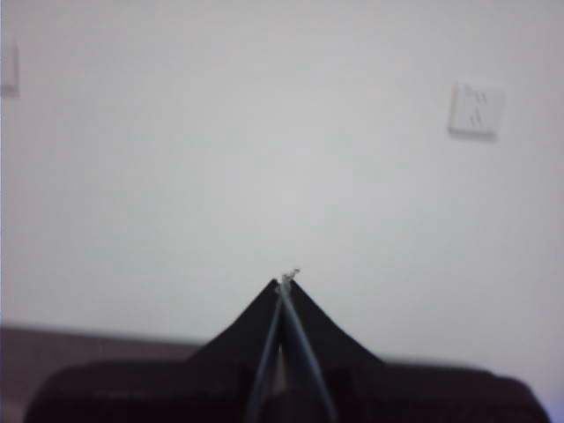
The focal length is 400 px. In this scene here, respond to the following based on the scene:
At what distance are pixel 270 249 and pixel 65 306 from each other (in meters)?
0.42

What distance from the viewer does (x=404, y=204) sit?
734mm

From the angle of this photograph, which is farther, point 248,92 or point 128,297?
point 128,297

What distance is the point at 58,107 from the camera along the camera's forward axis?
0.71m

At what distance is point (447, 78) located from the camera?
0.69m

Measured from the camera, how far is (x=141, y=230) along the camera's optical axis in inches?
29.56

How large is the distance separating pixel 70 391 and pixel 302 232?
2.282 ft

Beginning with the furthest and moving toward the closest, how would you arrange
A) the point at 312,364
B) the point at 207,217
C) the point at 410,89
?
the point at 207,217, the point at 410,89, the point at 312,364

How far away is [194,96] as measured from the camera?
2.301ft

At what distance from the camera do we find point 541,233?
0.74 m

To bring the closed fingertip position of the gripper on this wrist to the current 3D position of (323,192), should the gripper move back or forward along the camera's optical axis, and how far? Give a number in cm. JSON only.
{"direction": "forward", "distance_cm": 59.7}

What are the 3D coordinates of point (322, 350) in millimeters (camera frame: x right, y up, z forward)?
(7, -30, 86)

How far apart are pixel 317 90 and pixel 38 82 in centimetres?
49.0

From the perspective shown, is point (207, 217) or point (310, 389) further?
point (207, 217)

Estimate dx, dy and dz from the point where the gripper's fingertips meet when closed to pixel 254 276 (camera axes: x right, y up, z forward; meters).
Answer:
(-0.067, -0.102, 0.631)

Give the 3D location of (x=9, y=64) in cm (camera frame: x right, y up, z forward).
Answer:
(-48.9, 25.5, 69.3)

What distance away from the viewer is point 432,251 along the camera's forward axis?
0.75 m

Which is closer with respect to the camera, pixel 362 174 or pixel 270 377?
pixel 270 377

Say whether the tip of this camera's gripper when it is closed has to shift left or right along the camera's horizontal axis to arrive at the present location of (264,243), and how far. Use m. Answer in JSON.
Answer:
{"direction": "left", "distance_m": 0.046}

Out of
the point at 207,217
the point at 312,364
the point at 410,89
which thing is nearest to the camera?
the point at 312,364

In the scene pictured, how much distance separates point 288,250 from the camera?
75.4 centimetres

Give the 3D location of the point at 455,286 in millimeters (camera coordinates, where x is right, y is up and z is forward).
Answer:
(318, -147, 765)

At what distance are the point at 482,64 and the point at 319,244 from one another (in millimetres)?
422

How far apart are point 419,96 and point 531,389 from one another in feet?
2.09

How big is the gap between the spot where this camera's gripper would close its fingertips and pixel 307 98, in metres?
0.61

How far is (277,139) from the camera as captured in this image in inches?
28.12

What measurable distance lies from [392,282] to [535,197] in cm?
30.1
